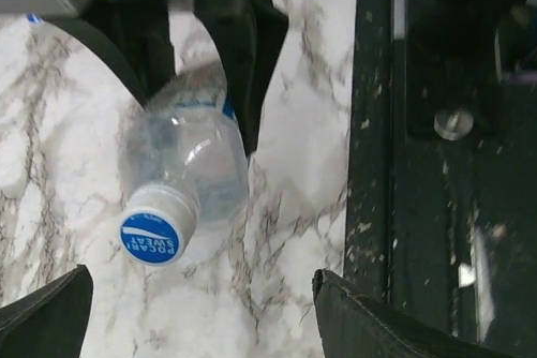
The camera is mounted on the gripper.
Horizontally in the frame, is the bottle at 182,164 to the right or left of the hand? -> left
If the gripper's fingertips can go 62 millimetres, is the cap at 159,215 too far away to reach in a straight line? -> no
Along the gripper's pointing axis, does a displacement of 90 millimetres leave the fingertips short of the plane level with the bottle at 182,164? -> no
